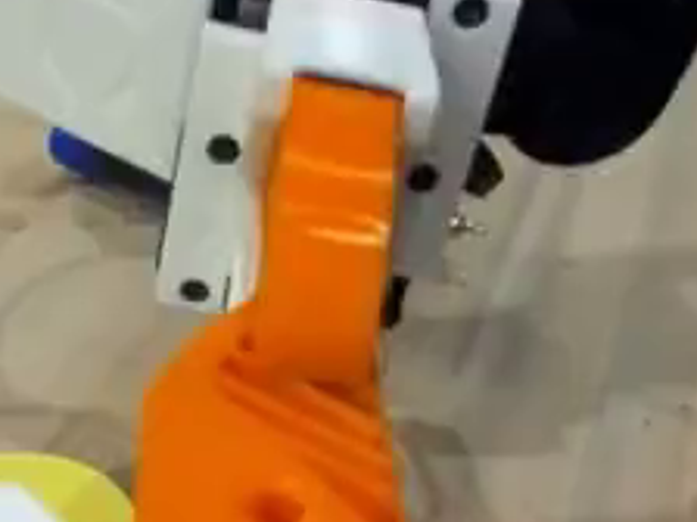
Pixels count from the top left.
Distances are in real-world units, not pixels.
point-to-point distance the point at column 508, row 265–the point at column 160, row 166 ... 29.4 centimeters
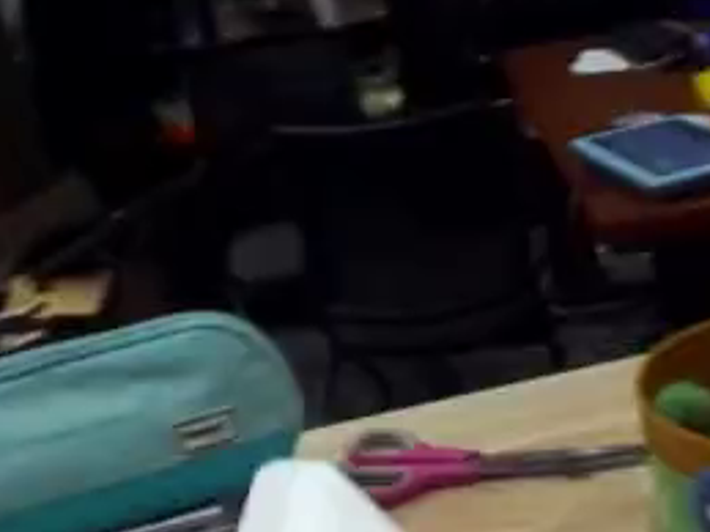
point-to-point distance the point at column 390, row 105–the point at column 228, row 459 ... 310.4 centimeters
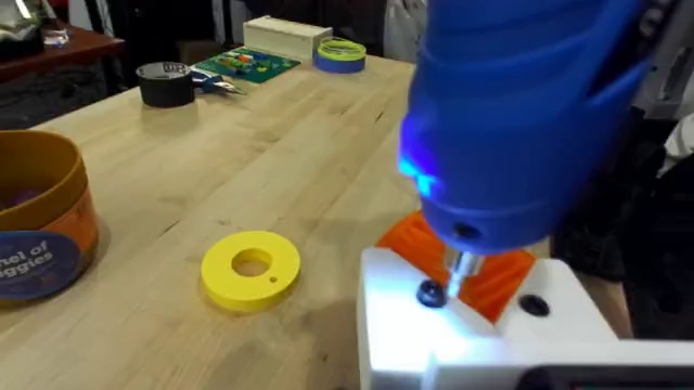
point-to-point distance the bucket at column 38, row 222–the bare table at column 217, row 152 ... 27.9 centimeters
